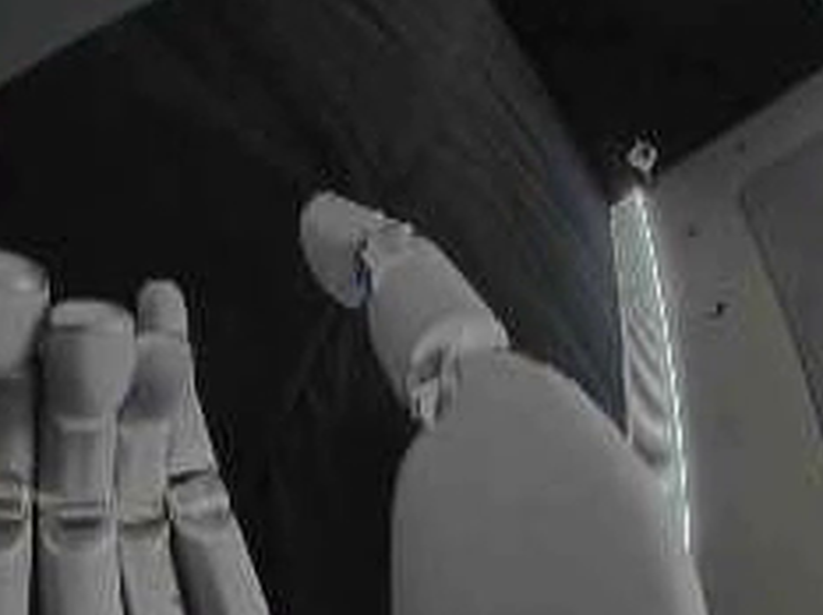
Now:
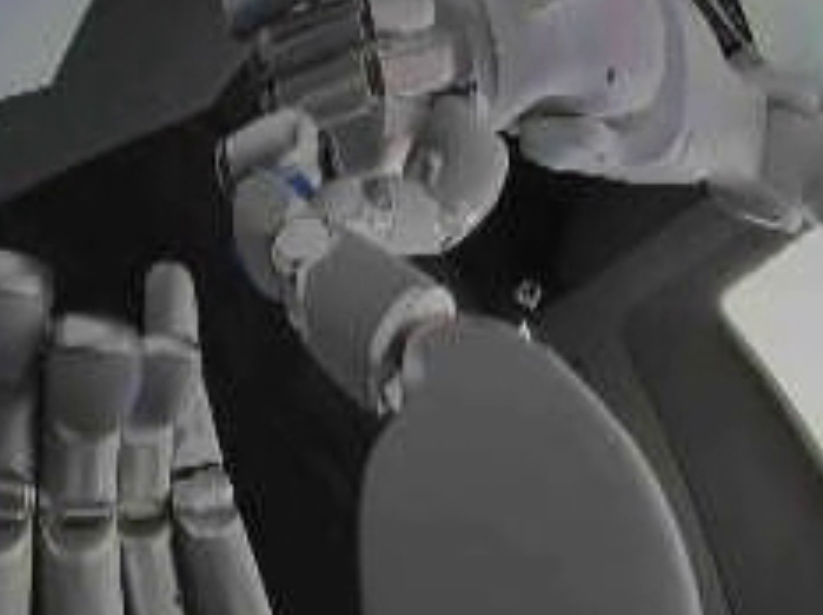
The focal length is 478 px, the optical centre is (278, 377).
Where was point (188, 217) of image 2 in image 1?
[306, 57]
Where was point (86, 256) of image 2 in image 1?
[213, 91]
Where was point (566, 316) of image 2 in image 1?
[679, 182]
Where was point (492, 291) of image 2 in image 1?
[607, 151]
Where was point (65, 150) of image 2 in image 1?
out of view
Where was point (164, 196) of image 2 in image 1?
[281, 37]
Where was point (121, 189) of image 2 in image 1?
[240, 31]
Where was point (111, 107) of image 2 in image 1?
out of view
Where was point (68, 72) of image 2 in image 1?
out of view
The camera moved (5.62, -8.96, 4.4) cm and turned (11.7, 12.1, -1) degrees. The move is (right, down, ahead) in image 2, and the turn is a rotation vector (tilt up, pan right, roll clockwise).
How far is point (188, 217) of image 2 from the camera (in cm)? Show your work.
In image 1: (306, 57)
Lens distortion: too large to triangulate
Depth ≈ 113.8 cm
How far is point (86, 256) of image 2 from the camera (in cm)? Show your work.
In image 1: (213, 91)
Lens distortion: too large to triangulate
Depth ≈ 87.9 cm
